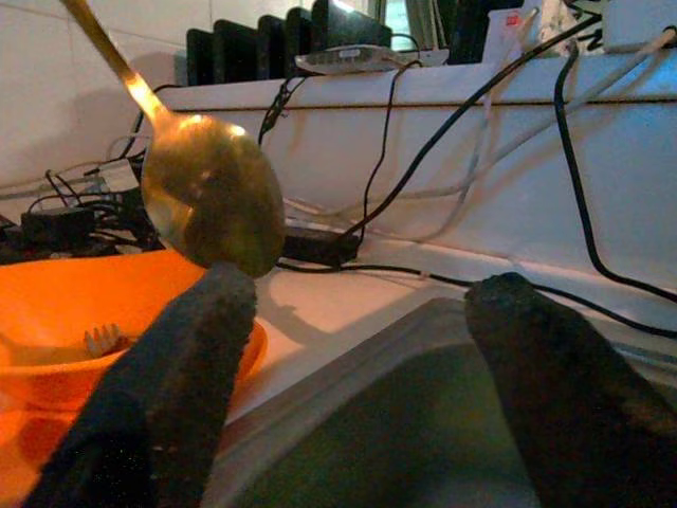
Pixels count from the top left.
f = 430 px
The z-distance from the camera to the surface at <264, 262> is 173 mm.
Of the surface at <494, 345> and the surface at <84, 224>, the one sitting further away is the surface at <84, 224>.
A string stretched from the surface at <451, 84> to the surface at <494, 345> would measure 410 mm.
